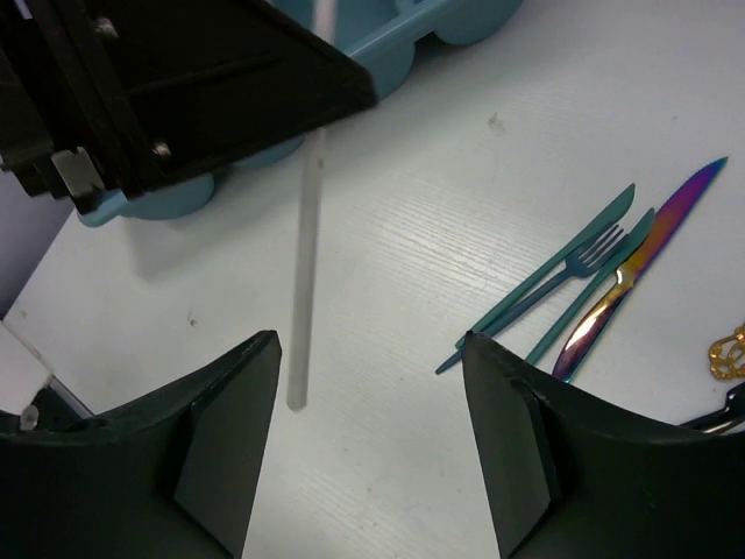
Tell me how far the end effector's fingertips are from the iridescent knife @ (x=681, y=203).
About 31 cm
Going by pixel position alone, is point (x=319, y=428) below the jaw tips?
Yes
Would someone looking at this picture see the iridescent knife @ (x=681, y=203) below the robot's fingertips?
No
